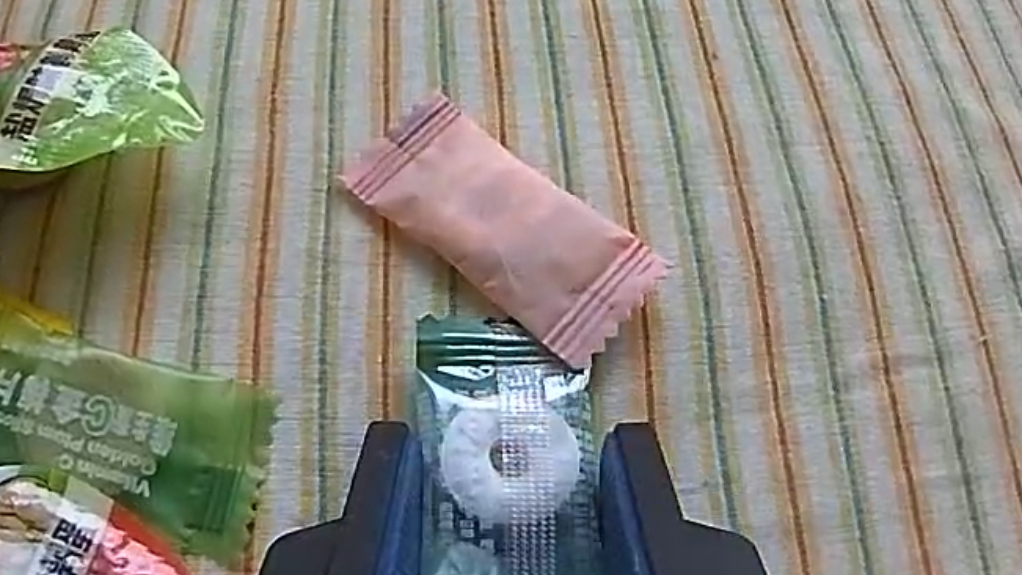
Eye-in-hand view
> Is a rightward move in the image the correct choice for getting from the pink sachet at (547, 261) to the green mint packet at (173, 446)?
No
> In the camera image, which one lacks the other on its right side: the green mint packet at (173, 446) or the pink sachet at (547, 261)?
The pink sachet
